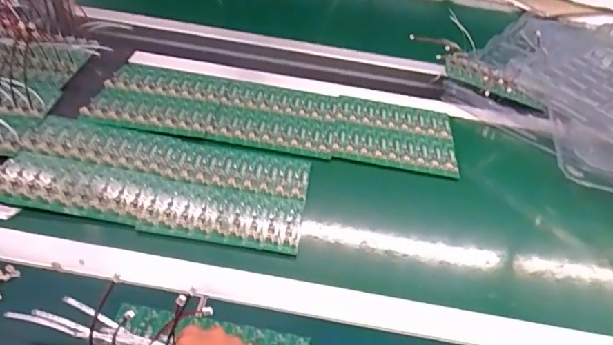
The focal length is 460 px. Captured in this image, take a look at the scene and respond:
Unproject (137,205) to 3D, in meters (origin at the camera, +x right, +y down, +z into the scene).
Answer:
(-0.210, 0.042, 0.577)

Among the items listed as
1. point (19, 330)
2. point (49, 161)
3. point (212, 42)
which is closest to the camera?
point (19, 330)

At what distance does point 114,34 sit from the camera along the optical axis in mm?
892

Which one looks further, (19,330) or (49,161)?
(49,161)

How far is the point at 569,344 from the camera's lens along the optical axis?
1.676ft

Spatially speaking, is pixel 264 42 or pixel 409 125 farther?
pixel 264 42

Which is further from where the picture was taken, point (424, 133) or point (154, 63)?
point (154, 63)

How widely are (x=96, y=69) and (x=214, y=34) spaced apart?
259 millimetres

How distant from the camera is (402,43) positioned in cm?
142.0

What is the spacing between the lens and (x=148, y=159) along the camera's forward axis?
2.098ft

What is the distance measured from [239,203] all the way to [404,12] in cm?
96.5

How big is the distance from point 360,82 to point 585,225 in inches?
18.27

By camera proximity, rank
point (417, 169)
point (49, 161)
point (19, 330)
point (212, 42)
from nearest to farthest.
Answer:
point (19, 330)
point (49, 161)
point (417, 169)
point (212, 42)

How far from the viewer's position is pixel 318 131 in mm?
729

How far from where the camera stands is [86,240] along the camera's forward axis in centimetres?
54.2

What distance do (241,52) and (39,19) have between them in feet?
1.195

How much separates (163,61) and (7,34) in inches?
9.80

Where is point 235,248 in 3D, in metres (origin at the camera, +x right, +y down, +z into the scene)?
(-0.086, 0.090, 0.556)

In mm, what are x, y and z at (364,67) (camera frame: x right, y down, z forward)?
(116, -209, 920)

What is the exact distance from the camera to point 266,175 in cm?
64.7

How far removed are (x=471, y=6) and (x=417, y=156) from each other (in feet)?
2.477

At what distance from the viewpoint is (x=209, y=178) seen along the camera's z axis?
624mm

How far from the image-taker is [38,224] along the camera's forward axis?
547mm
